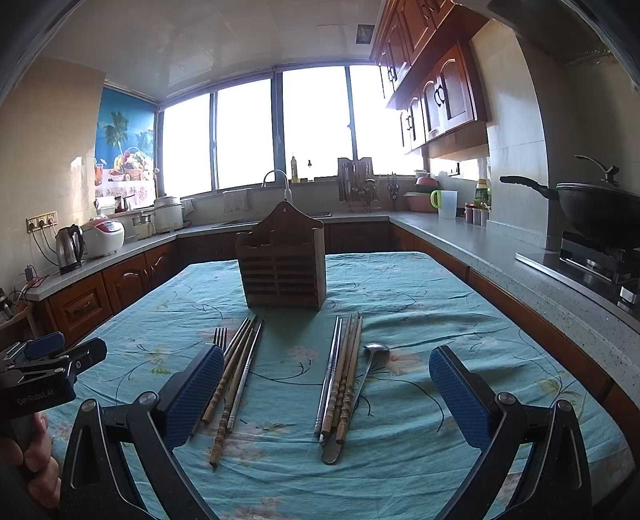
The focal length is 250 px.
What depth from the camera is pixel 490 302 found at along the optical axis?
421mm

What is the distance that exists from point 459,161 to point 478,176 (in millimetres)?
278

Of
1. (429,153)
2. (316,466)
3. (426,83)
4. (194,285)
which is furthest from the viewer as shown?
(429,153)

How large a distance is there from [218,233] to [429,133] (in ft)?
4.74

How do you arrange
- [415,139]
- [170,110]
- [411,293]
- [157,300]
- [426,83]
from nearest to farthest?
[411,293] → [157,300] → [426,83] → [415,139] → [170,110]

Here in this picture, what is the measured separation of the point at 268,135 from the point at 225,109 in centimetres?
57.2

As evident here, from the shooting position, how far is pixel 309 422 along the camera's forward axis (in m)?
0.20

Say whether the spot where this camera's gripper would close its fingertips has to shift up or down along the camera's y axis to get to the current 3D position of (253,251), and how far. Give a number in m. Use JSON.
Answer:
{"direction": "up", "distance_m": 0.076}

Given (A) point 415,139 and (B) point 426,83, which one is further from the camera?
(A) point 415,139

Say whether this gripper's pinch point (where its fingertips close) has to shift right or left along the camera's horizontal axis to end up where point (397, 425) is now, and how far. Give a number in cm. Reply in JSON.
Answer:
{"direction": "right", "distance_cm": 6.3}

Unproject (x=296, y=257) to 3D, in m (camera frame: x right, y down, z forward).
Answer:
(-0.047, -0.028, 0.397)

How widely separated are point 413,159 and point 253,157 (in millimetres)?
1441

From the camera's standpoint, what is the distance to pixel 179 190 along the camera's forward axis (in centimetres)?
208.4

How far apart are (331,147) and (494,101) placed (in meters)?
1.55

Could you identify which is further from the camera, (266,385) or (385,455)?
(266,385)

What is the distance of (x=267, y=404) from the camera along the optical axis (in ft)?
0.72

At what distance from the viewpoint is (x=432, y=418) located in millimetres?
180

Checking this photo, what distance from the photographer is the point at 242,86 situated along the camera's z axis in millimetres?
1781

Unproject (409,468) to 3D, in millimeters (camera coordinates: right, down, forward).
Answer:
(64, 148, 137)

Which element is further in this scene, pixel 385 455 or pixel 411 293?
pixel 411 293

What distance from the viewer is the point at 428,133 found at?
1.20 m

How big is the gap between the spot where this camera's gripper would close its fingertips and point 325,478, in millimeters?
116

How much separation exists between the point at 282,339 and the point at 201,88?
2.70 m

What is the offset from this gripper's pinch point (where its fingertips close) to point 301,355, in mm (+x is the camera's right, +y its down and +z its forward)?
(-31, 66, 170)

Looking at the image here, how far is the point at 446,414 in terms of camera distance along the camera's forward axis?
18.0 centimetres

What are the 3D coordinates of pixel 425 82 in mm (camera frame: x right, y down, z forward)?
(590, -1138, 1041)

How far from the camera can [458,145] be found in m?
1.19
